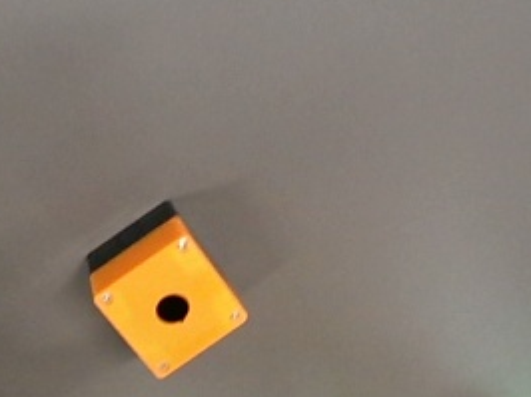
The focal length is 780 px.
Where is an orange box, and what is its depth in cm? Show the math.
Pixel: (158, 286)
Edge pixels: (119, 234), (202, 351)
Apparent span = sqrt((202 - 119)^2 + (351 - 234)^2) = 143 px
Physical span: about 9.6 cm
Distance = focal length * physical span / apparent span = 780 * 9.6 / 143 = 52.4 cm
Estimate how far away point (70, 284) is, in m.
0.54
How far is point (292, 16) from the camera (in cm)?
51.7
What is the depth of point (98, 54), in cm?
49.7
